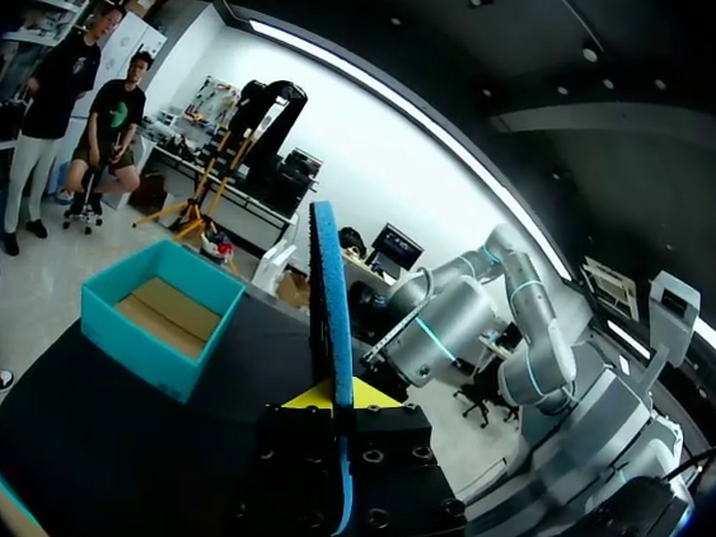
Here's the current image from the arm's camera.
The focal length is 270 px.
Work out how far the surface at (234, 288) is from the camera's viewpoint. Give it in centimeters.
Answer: ~72.4 cm
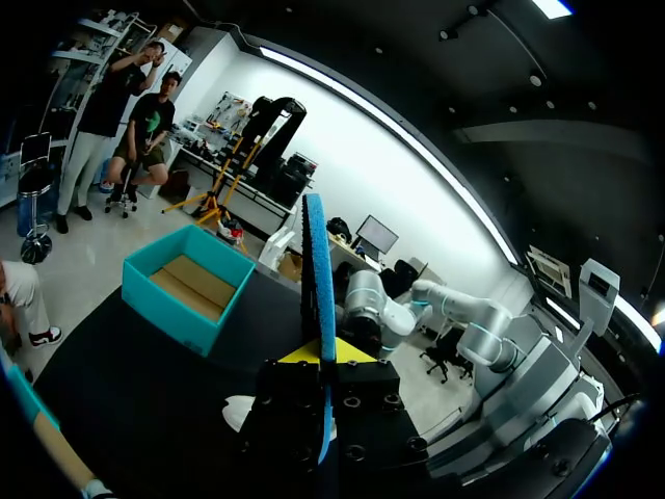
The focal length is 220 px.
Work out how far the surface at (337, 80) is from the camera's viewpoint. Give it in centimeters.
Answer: ~211.2 cm
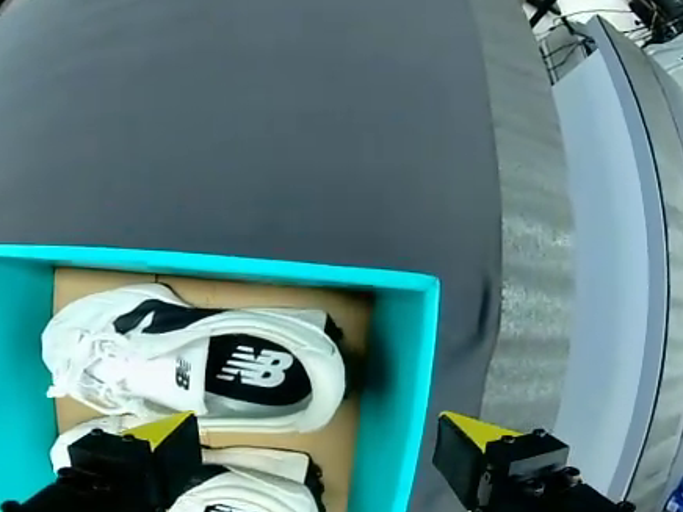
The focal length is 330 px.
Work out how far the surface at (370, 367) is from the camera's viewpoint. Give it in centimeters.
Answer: ~27.5 cm
